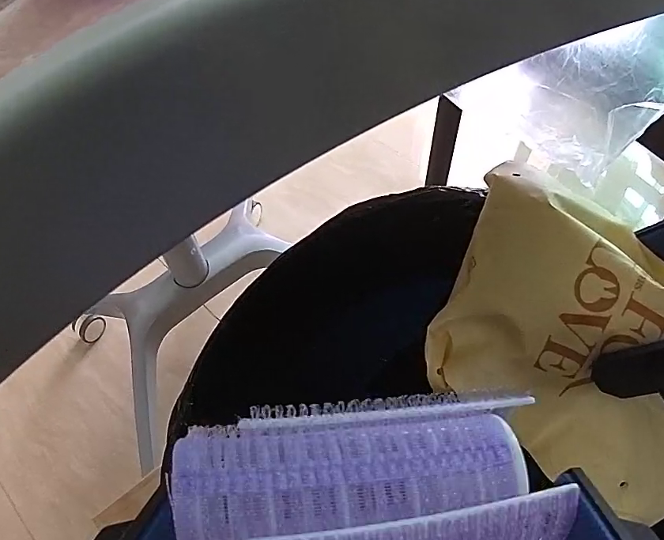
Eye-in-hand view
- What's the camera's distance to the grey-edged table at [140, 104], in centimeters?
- Roughly 5.7 centimeters from the viewpoint.
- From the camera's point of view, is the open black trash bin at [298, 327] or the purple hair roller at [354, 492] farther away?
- The open black trash bin is deeper.
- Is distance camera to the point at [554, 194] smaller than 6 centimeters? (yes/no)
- No.
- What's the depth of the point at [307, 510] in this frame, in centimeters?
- 7.3 centimeters or so.
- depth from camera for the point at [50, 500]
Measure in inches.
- Close to 25.9 inches.
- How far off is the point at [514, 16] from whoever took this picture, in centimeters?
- Around 9.4 centimeters.
